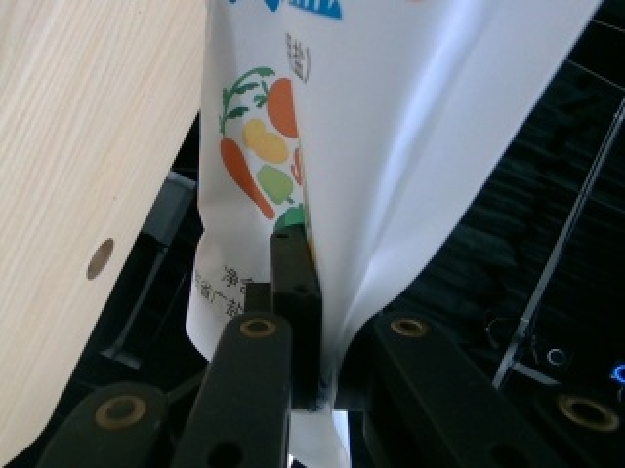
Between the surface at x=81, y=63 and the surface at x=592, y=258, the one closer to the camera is the surface at x=81, y=63.
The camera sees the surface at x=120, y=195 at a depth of 41.0 centimeters.
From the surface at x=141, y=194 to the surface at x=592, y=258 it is 171.4 centimeters.
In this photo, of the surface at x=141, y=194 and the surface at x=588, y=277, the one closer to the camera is the surface at x=141, y=194.
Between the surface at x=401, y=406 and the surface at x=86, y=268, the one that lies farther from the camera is the surface at x=86, y=268.
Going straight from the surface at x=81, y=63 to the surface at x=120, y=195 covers 17.3 centimeters.
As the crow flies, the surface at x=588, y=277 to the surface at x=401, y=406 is 188.5 centimeters.
